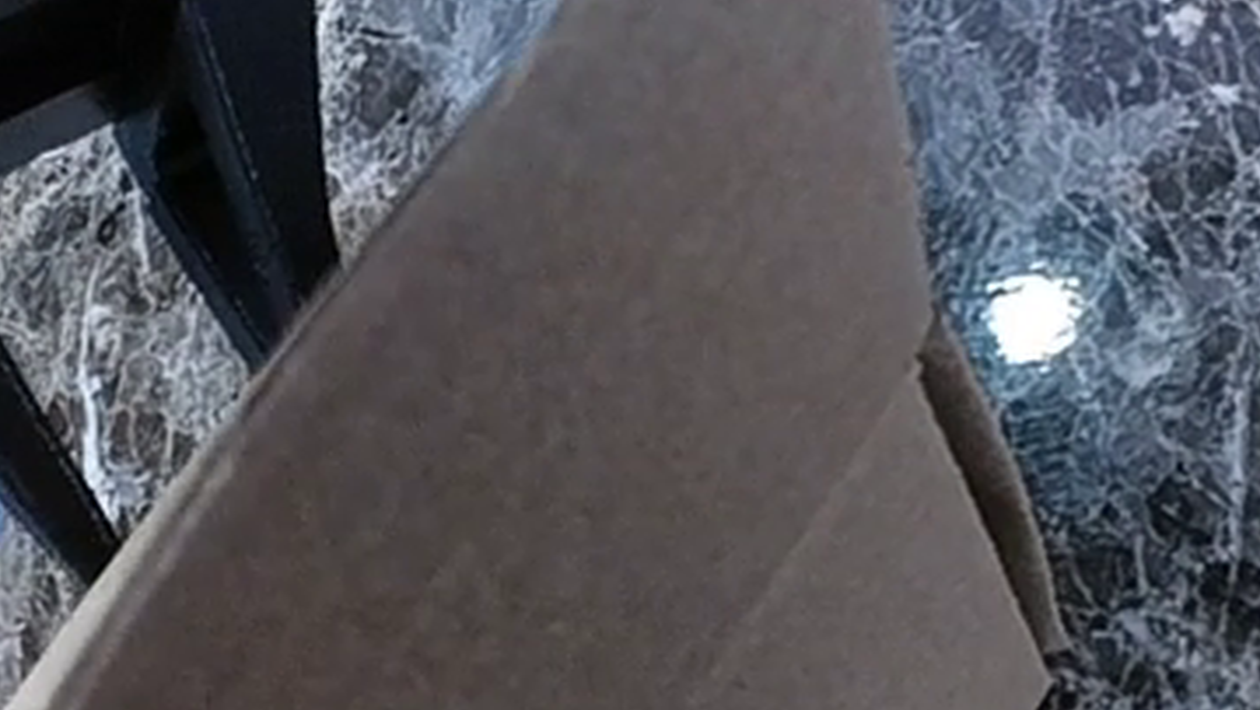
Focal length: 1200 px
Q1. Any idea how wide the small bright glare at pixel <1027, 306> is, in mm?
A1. Roughly 16 millimeters.

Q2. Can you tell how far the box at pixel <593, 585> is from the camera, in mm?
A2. Estimated at 76 millimeters.

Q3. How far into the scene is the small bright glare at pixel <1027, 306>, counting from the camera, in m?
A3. I'd estimate 0.216 meters.

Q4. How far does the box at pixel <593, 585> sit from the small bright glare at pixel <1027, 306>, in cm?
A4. Around 15.3 centimeters, point to point.

